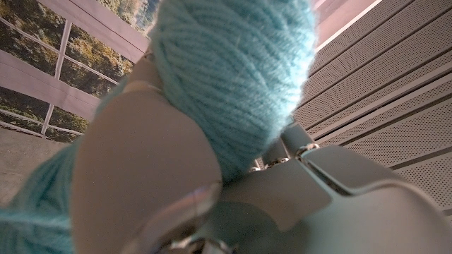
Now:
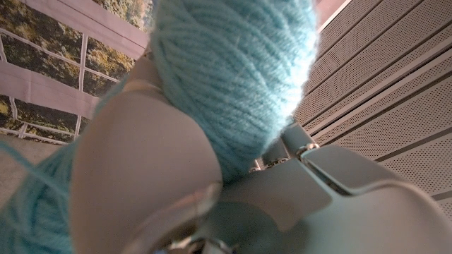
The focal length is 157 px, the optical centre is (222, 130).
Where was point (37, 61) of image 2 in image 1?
[8, 39]
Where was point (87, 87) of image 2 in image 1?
[64, 76]
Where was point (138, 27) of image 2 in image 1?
[129, 23]
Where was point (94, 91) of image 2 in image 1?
[72, 81]
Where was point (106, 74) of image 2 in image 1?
[89, 65]
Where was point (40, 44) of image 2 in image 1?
[14, 22]
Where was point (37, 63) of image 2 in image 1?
[7, 42]
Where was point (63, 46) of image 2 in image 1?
[41, 29]
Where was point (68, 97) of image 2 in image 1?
[40, 82]
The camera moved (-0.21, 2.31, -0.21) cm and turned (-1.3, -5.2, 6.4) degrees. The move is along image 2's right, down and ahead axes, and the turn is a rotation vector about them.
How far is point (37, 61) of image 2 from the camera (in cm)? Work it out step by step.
Same point in image 1: (8, 39)
Lens distortion: small, but non-square pixels can throw off triangulation
Depth ~ 52.2 cm
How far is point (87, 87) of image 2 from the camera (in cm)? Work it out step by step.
Same point in image 1: (64, 76)
Lens distortion: small
Without the rotation = (64, 76) rotated by (1.3, 5.2, -6.4) degrees = (85, 93)
Disparity in y = 93 - 87 = 6 px, too small to triangulate
Depth ~ 60.7 cm
